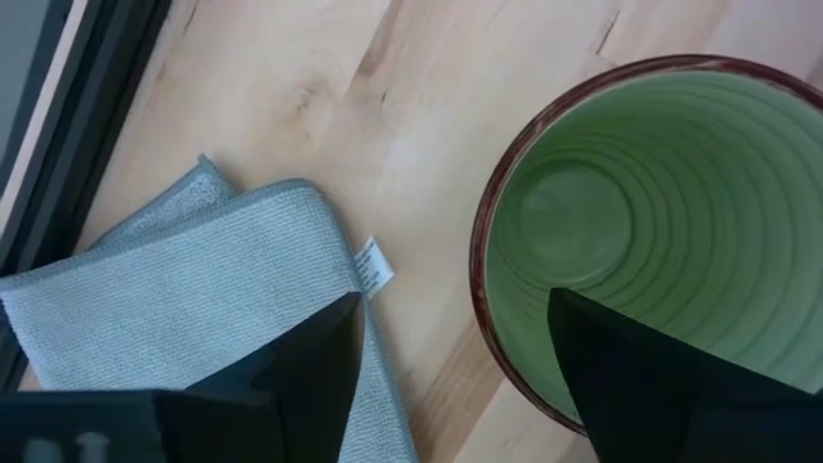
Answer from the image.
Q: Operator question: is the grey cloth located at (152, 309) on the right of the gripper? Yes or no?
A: No.
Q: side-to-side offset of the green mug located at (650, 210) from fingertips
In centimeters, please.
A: right by 8.3
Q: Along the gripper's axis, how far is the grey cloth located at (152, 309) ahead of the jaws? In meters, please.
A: 0.079
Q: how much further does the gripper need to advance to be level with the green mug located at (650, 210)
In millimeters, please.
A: 62
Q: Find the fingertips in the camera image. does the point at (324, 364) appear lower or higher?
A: Lower.
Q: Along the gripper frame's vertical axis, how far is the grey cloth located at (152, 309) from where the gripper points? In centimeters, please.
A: down by 4.7
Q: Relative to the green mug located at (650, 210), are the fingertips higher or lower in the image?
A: Lower.
